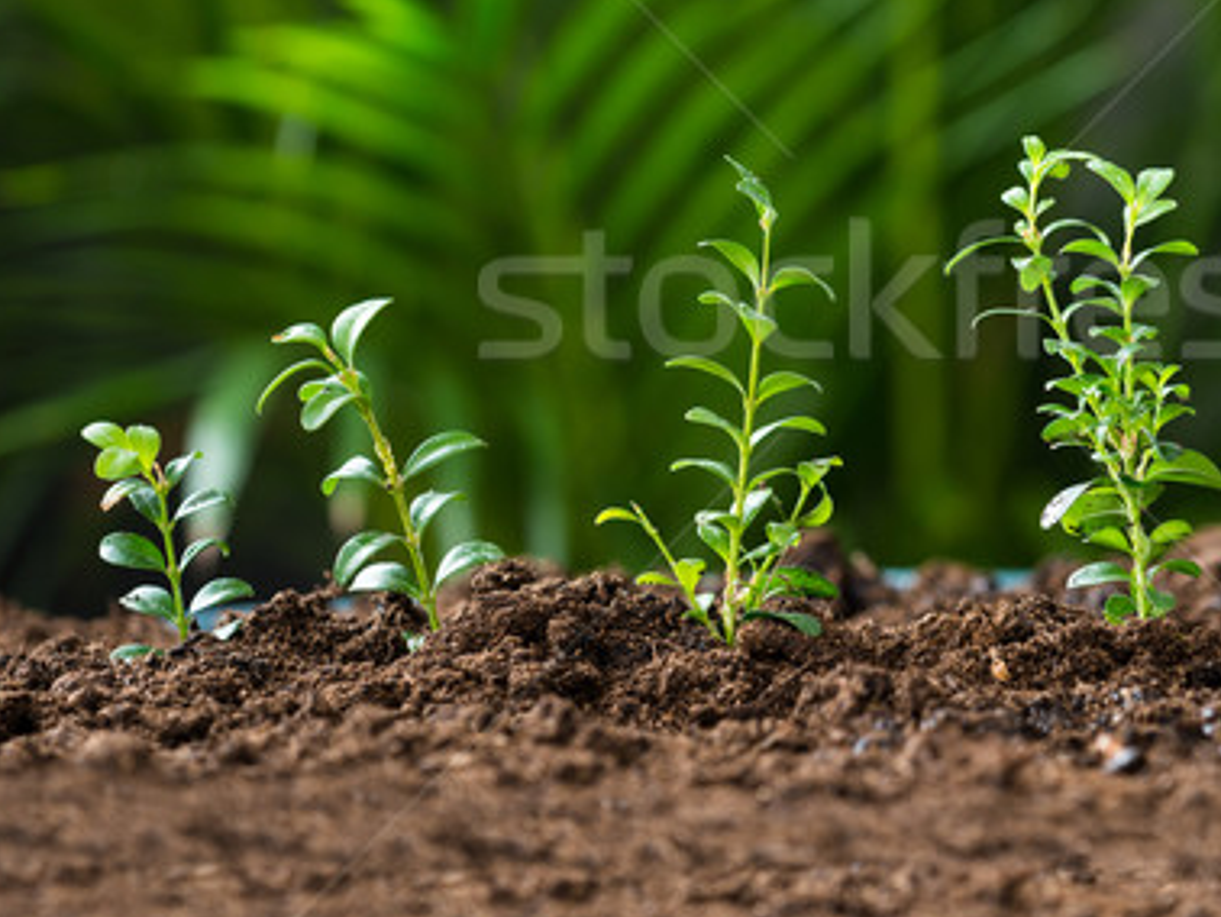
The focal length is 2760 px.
is the tiny sprout at [744, 456] closer than 37 centimeters to the camera
Reply YES or NO.
NO.
Work out how far the plant stem at [744, 456] is from the seedling at [1103, 369]. Tell me briefly.
About 6.6 centimeters.
How far is the plant stem at [744, 456] from where the picture was taken? Answer in a sentence.
It's about 46.9 centimeters away.
The seedling at [1103, 369] — depth? Answer in a sentence.
Its depth is about 48.6 centimeters.
How far does the surface at [1103, 408] sit from the tiny sprout at [744, 456]? Answer in a sentence.
The distance is about 6.1 centimeters.
What's the distance from my viewpoint to the surface at [760, 695]? Tell me briefly.
Approximately 44.1 centimeters.
I'd like the distance from the camera to the surface at [1103, 408]. Tell me briefly.
Looks like 46.6 centimeters.
